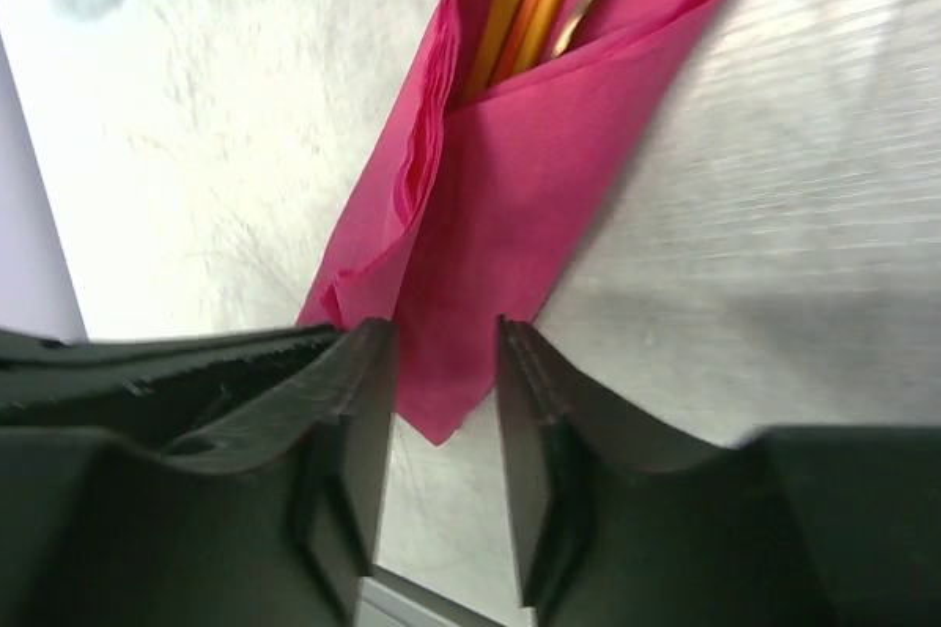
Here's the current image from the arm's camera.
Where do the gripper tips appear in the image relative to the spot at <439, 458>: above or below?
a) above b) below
a
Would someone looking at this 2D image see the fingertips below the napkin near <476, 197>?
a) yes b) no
a
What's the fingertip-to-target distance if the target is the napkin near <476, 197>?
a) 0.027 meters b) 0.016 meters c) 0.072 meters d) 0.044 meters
d
